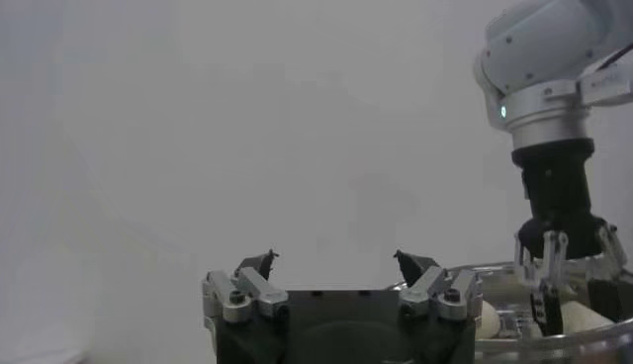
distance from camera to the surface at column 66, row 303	682 mm.
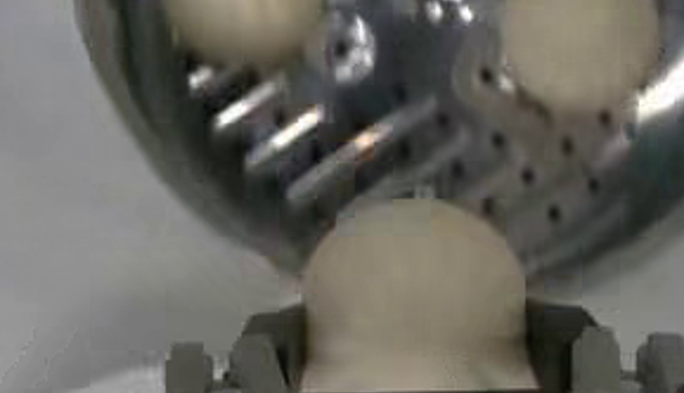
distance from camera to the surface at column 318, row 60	356 mm.
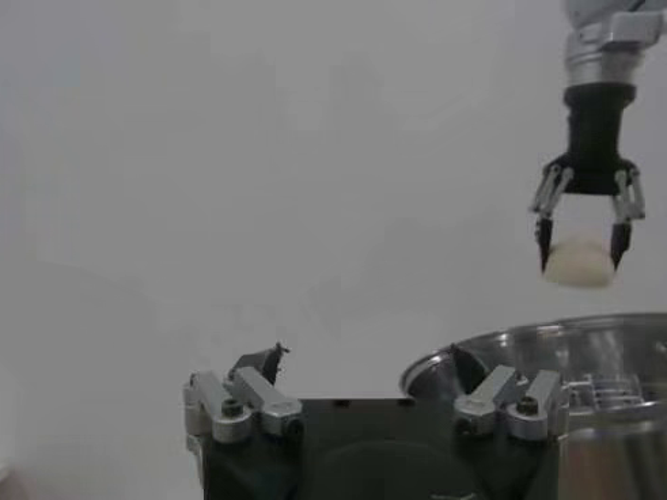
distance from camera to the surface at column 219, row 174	702 mm.
